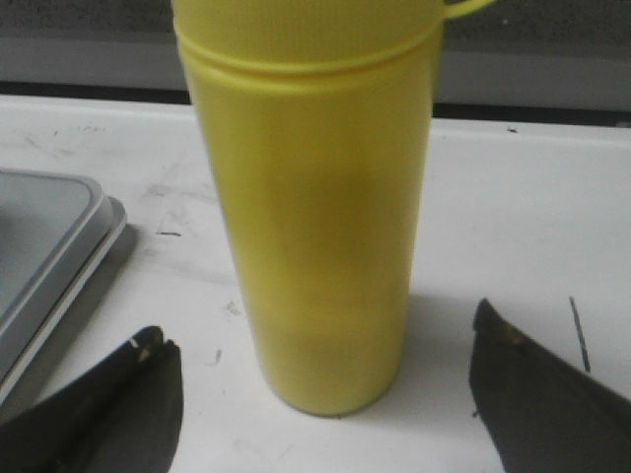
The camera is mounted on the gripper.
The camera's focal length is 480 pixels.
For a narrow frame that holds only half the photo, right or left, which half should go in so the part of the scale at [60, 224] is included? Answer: left
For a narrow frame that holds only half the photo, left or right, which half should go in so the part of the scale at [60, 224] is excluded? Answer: right
